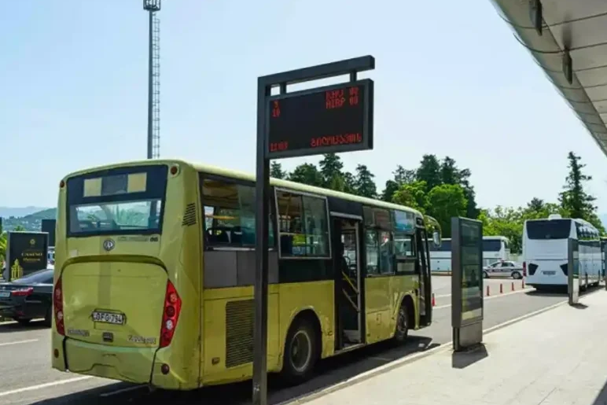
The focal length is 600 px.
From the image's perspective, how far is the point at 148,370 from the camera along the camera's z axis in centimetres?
656

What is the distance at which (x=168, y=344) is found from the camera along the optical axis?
21.4 feet

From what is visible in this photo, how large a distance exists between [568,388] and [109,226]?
653cm

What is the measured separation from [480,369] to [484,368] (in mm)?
130

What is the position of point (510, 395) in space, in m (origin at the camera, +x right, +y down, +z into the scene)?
(2.71, 2.52, 7.94)

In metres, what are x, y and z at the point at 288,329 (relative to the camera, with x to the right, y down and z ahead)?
(-0.21, 1.80, 8.41)

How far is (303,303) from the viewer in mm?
8657

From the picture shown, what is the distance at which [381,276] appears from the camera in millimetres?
11184

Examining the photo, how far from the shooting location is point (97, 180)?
7567 mm

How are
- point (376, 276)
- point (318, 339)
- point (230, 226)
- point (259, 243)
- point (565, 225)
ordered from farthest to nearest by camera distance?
point (565, 225), point (376, 276), point (318, 339), point (230, 226), point (259, 243)

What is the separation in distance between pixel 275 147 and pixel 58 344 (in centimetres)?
386

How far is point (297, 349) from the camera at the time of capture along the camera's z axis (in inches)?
346

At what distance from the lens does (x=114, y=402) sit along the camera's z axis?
7.53m

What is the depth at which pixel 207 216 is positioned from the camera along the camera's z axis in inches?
277

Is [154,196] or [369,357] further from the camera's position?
[369,357]

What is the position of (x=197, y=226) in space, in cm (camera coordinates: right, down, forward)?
(-121, 28, 682)

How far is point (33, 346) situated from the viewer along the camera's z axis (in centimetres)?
1176

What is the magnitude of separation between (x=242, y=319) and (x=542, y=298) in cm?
2170

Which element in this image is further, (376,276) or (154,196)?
(376,276)

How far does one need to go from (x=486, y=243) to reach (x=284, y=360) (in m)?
51.5

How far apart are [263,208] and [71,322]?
3.10 metres

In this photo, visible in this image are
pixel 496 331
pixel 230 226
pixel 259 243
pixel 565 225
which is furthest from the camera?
pixel 565 225

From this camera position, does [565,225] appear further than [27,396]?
Yes
